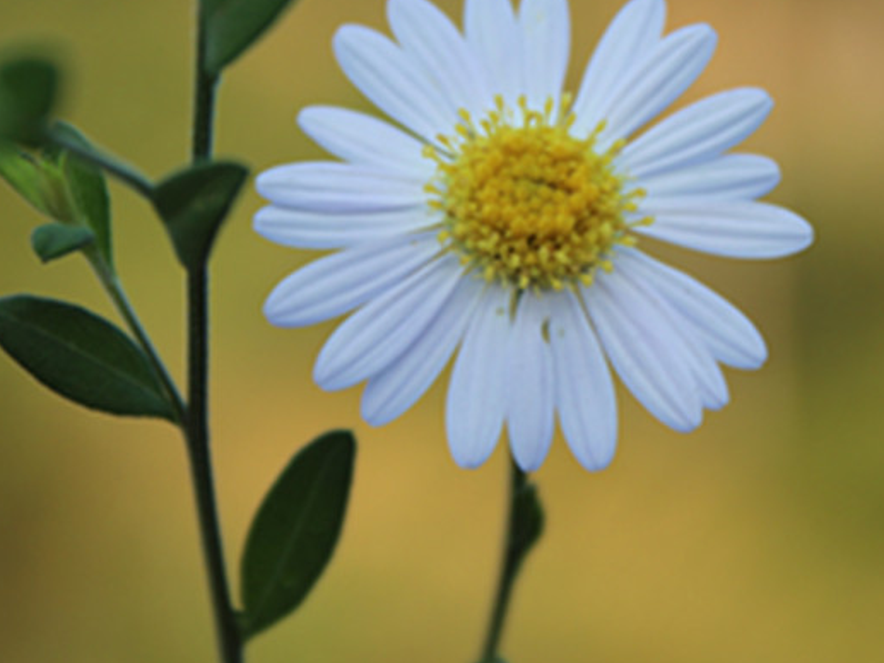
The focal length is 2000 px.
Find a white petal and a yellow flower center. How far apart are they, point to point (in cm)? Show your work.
White petal: pixel (479, 381), depth ≈ 11.3 cm
Yellow flower center: pixel (529, 197), depth ≈ 12.1 cm
Offset across the image ≈ 1.1 cm
Depth offset = 12.1 − 11.3 = 0.8 cm
Total distance = √(offset across the image² + depth offset²) = √(1.1² + 0.8²) = 1.4 cm
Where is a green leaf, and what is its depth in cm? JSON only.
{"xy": [296, 530], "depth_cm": 11.0}
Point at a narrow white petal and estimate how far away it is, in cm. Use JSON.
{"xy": [339, 226], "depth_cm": 11.2}
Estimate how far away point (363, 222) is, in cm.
11.4
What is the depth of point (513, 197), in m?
0.120
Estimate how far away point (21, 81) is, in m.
0.087
